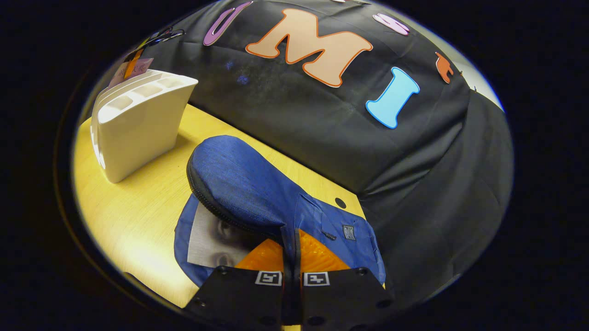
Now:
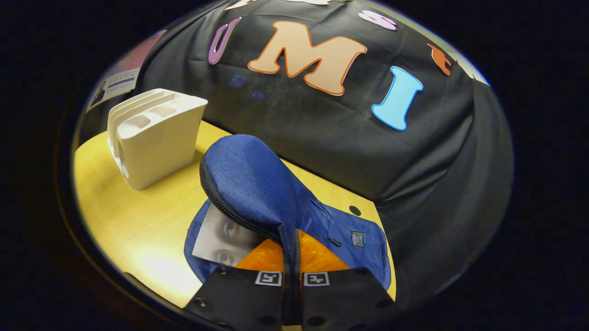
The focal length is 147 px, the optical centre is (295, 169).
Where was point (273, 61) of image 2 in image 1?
[273, 46]
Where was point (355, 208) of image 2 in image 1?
[340, 200]
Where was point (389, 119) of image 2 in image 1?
[381, 116]
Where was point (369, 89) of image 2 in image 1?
[366, 85]
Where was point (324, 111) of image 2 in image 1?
[317, 101]
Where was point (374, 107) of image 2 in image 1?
[369, 103]
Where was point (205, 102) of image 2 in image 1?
[195, 81]
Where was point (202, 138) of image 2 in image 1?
[186, 121]
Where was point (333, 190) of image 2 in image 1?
[319, 181]
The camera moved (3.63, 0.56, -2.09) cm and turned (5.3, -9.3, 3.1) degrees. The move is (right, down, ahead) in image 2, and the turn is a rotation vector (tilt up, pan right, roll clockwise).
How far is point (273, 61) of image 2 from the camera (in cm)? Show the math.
Same point in image 1: (273, 46)
Lens distortion: too large to triangulate
Depth by eye ≈ 39.8 cm
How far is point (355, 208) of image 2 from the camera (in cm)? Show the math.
Same point in image 1: (340, 200)
Lens distortion: too large to triangulate
Depth by eye ≈ 50.7 cm
